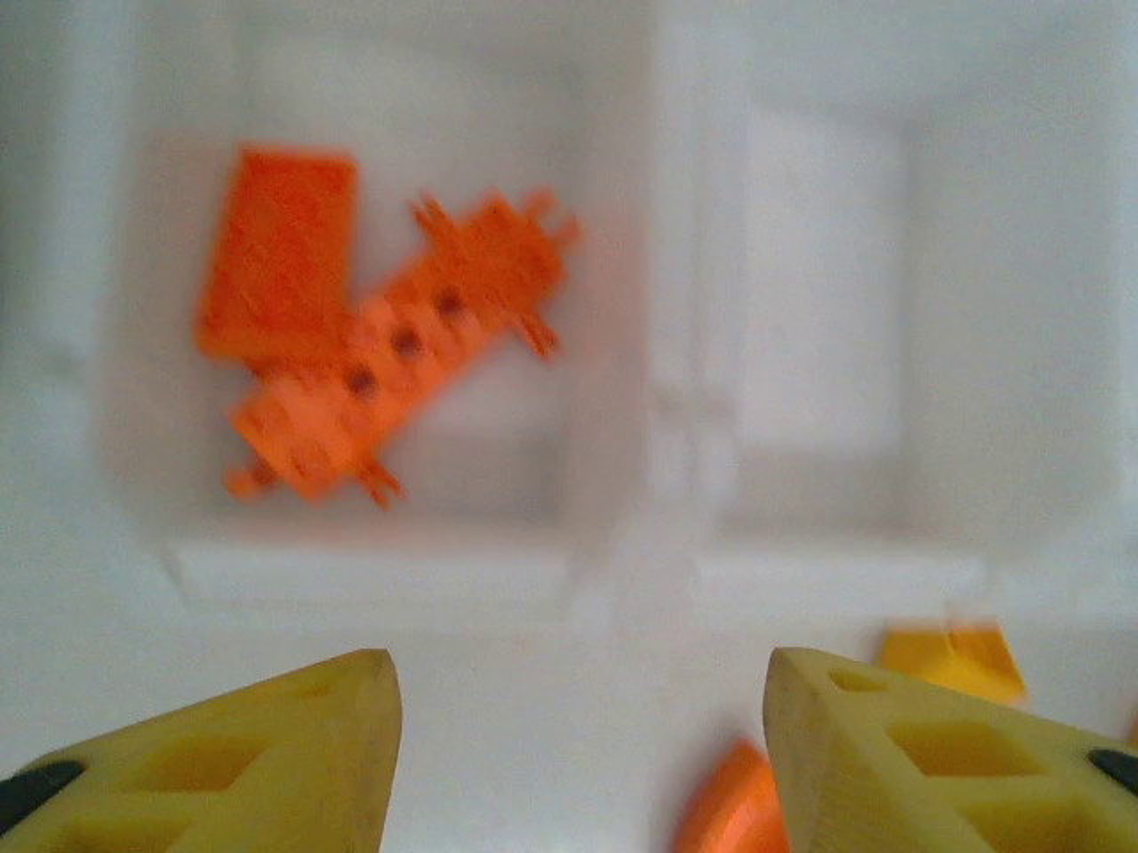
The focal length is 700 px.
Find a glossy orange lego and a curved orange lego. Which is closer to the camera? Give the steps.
Glossy orange lego: at (313, 425), depth ≈ 18.2 cm
Curved orange lego: at (733, 816), depth ≈ 21.0 cm
Depths: 18.2 < 21.0
Answer: glossy orange lego
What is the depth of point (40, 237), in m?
0.189
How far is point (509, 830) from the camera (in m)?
0.211
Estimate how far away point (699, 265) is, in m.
0.146
